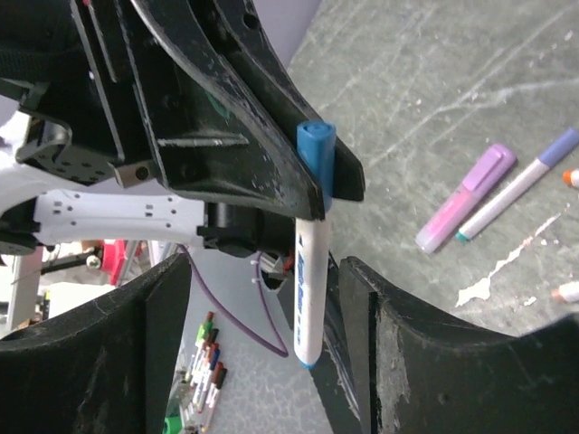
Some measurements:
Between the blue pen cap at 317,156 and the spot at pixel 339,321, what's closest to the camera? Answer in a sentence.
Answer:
Checking the blue pen cap at 317,156 against the spot at pixel 339,321, the one with less depth is the blue pen cap at 317,156.
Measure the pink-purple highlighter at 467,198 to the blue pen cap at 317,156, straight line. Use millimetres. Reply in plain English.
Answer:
Straight-line distance, the pink-purple highlighter at 467,198 to the blue pen cap at 317,156: 277 mm.
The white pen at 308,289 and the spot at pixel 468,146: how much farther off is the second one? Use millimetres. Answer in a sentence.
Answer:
The spot at pixel 468,146 is farther from the camera than the white pen at 308,289 by 221 mm.
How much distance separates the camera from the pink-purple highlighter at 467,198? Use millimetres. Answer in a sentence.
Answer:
The pink-purple highlighter at 467,198 has a depth from the camera of 355 mm.
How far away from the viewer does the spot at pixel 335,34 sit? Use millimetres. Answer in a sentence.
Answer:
The scene depth at the spot at pixel 335,34 is 587 mm.
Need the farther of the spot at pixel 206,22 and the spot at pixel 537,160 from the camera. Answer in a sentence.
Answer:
Given the spot at pixel 206,22 and the spot at pixel 537,160, the farther one from the lens is the spot at pixel 537,160.
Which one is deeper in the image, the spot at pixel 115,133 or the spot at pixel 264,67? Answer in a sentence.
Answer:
Comparing how far the spot at pixel 264,67 and the spot at pixel 115,133 are from the camera, the farther is the spot at pixel 115,133.
